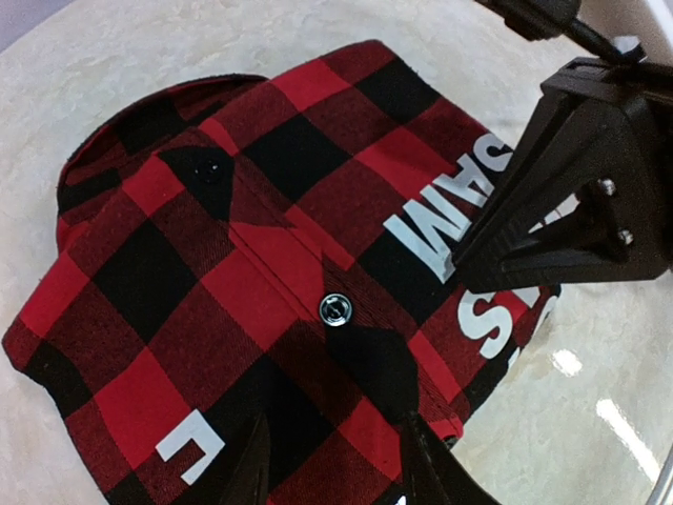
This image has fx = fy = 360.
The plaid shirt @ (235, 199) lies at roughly 146 millimeters from the camera.
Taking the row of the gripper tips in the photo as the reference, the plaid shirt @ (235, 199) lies above it.
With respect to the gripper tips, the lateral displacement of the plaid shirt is 42 millimeters to the left.
